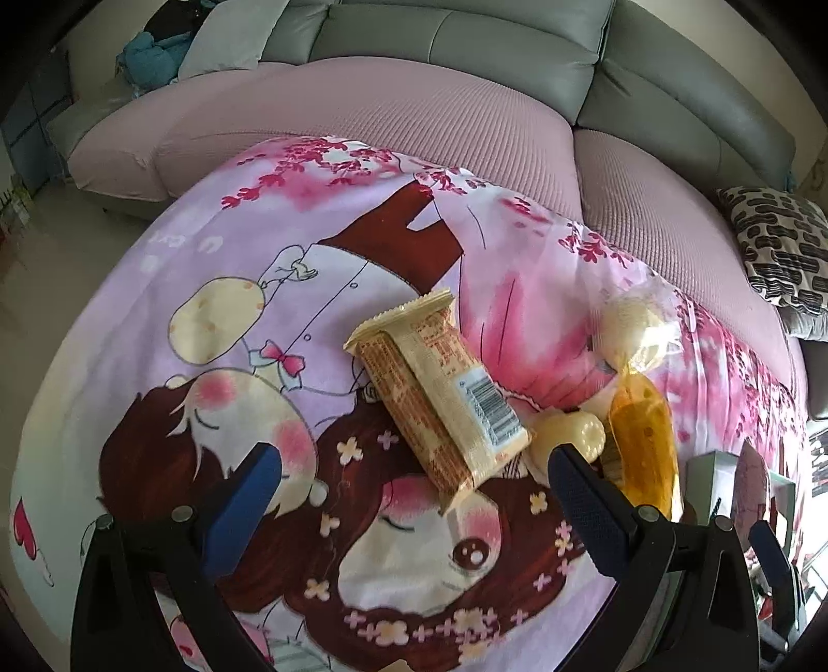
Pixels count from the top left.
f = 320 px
**How far off is the pale cream sachet at [441, 397] from whoever took this picture? Use inches. Leave out the unit.**
5.6

**what is distance of the barcode to the camera
Use inches. Leave out the unit.**
5.6

**How far does the barcode extend at its longest? Use inches. Leave out the unit.**
1.4

